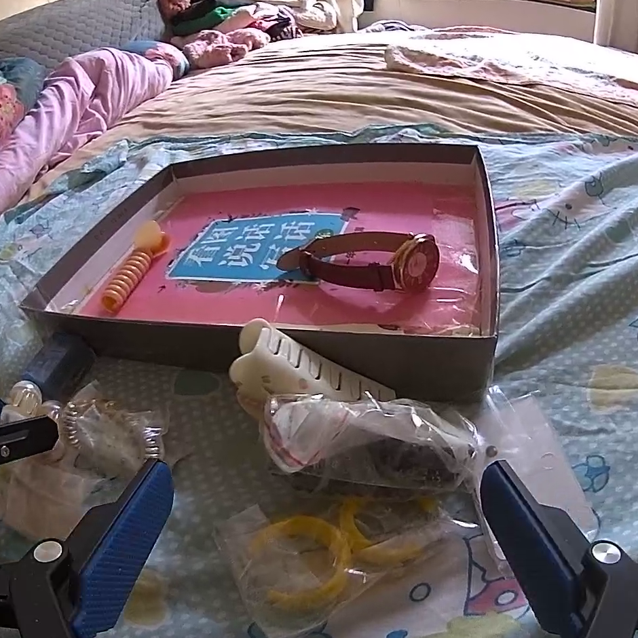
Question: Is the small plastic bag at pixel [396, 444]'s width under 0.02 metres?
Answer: No.

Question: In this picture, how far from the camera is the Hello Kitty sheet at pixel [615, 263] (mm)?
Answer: 212 millimetres.

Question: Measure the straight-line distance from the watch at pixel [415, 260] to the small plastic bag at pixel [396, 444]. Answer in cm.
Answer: 12.1 centimetres.

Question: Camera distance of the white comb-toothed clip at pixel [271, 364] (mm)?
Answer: 154 millimetres.

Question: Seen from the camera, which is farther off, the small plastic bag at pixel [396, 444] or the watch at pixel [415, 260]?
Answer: The watch.

